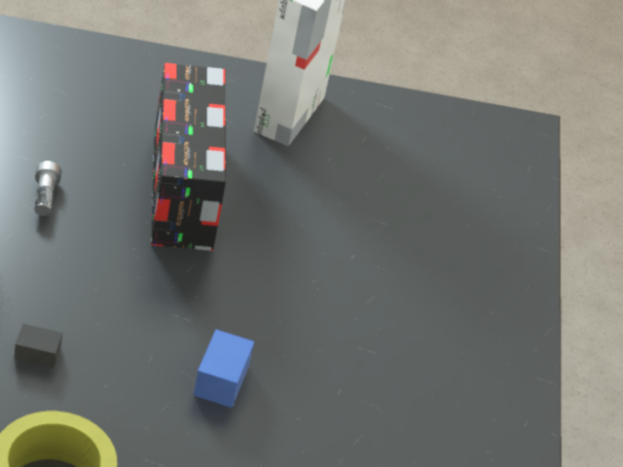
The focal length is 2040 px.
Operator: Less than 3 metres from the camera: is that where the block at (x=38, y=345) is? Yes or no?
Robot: yes
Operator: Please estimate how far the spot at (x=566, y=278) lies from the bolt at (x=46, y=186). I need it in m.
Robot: 1.43 metres
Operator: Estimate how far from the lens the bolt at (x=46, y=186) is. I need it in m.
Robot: 1.93 metres
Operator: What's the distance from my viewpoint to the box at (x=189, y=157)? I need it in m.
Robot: 1.89 metres
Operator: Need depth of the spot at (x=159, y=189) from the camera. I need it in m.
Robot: 1.87 metres
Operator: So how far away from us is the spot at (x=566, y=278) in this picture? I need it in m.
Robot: 3.20 metres
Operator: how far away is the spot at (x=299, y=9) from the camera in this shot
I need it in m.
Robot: 1.94 metres
